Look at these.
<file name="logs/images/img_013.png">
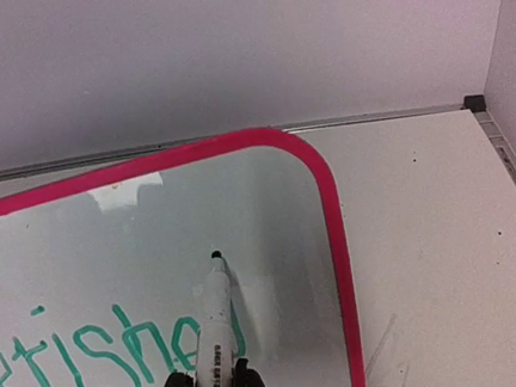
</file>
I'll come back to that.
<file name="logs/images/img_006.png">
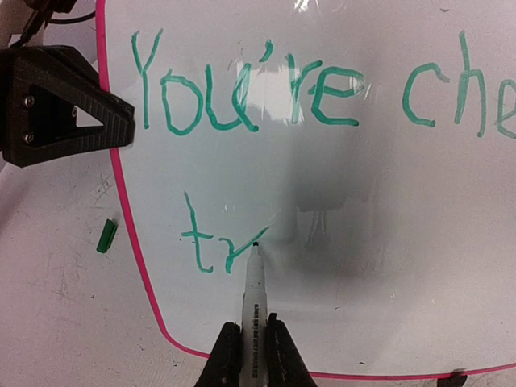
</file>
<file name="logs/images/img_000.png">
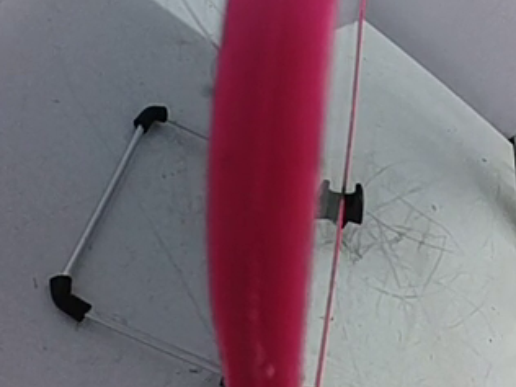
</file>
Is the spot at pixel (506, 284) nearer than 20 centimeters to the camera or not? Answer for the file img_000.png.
no
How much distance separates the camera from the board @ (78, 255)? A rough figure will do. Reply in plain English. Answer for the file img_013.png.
I'd estimate 13 centimeters.
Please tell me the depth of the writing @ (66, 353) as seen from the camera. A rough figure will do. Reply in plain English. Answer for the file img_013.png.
It's roughly 14 centimeters from the lens.
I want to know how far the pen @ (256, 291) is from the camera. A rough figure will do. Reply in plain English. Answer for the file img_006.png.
11 centimeters or so.
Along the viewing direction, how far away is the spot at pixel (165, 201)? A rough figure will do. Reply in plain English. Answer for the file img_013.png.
The spot at pixel (165, 201) sits about 13 centimeters away.
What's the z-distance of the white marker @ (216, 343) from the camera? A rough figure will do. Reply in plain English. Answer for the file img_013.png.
Roughly 10 centimeters.
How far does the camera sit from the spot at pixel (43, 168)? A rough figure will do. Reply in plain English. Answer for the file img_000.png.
It's about 31 centimeters away.
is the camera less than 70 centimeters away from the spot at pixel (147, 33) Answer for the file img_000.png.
yes
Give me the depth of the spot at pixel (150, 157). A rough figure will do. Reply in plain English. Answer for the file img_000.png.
About 35 centimeters from the camera.
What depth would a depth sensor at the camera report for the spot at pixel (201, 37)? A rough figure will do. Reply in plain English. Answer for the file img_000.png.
Approximately 45 centimeters.
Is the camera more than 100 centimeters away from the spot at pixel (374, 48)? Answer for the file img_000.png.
no
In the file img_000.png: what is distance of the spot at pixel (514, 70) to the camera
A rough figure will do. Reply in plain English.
Maybe 64 centimeters.
